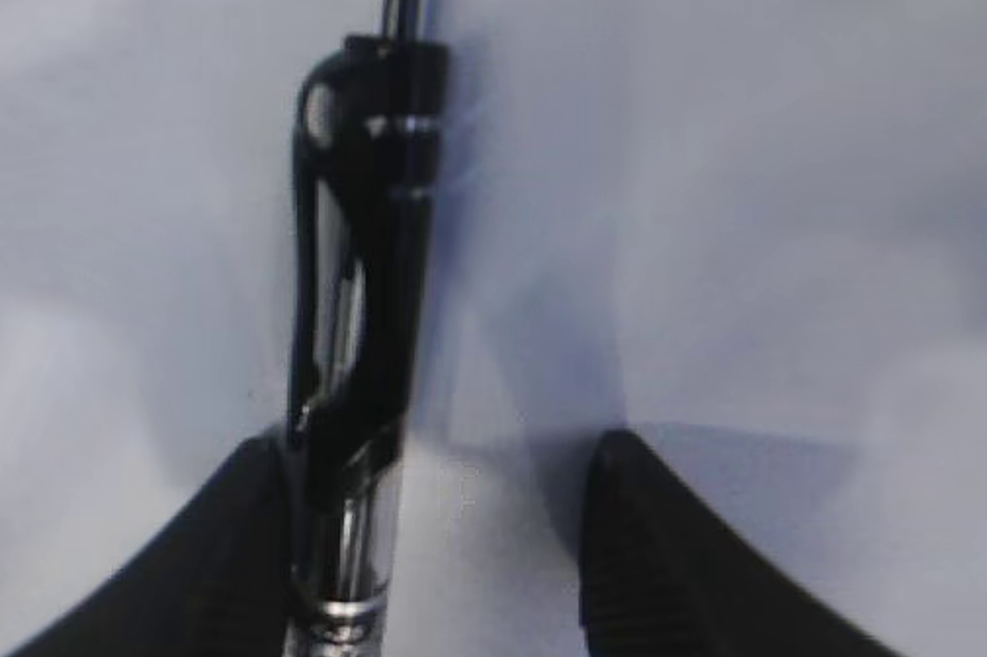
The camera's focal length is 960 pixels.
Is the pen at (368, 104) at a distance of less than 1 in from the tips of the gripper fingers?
no

